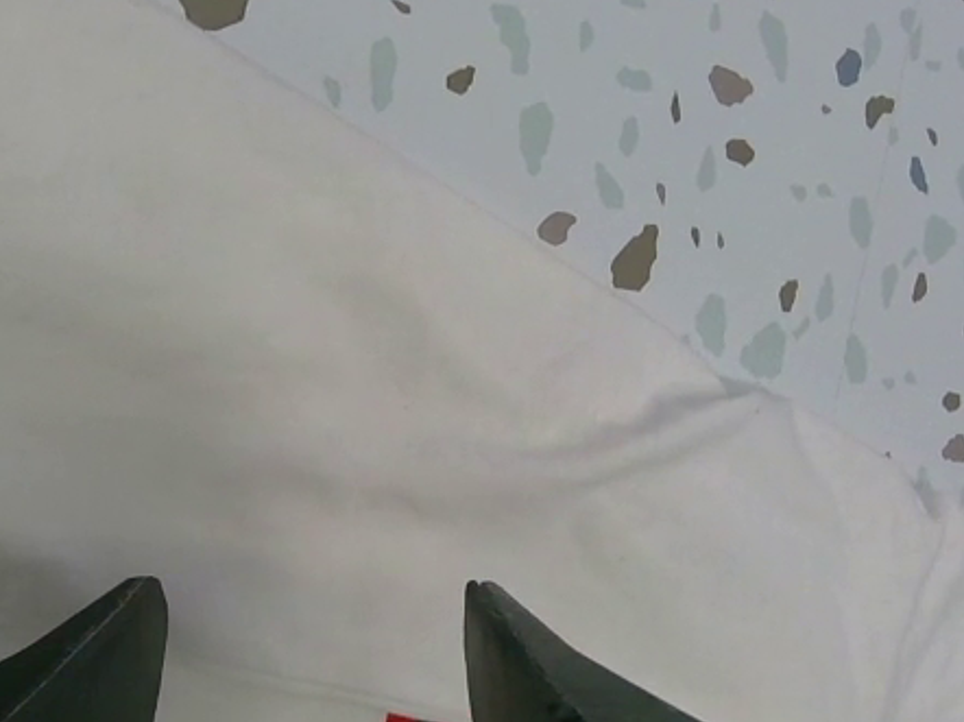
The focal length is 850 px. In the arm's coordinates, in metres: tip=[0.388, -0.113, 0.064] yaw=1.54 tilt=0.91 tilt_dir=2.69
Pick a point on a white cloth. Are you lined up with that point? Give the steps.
White cloth: pixel (35, 308)
Going straight down, the gripper lands at: (213, 557)
Gap right in the image ≈ -0.039 m
Gap up in the image ≈ 0.054 m
Image right, in the arm's axes = (cos(yaw), sin(yaw)) = (cos(1.54), sin(1.54)) = (0.031, 1.000)
Image up, in the arm's axes = (-sin(yaw), cos(yaw)) = (-1.000, 0.031)
Move = gap right × image right + gap up × image up = -0.039 × (0.031, 1.000) + 0.054 × (-1.000, 0.031) = (-0.055, -0.037) m
Target = tip + move = (0.388, -0.113) + (-0.055, -0.037) = (0.333, -0.150) m
Length of the move = √((-0.055)² + (-0.037)²) = 0.066 m
Lined up (within 0.02 m)? 0.066 ≥ 0.02, so no
